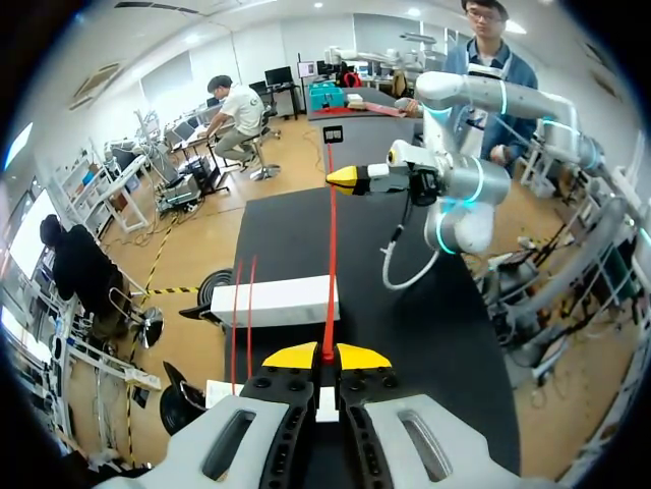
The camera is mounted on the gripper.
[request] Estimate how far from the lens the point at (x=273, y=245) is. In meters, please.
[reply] 0.655 m
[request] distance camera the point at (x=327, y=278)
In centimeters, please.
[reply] 43.9 cm
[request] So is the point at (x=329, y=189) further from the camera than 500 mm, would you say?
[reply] yes
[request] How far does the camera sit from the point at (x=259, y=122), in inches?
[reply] 70.1 in
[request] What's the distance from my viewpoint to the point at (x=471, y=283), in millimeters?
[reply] 512 mm
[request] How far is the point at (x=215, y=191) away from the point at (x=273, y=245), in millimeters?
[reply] 2174 mm
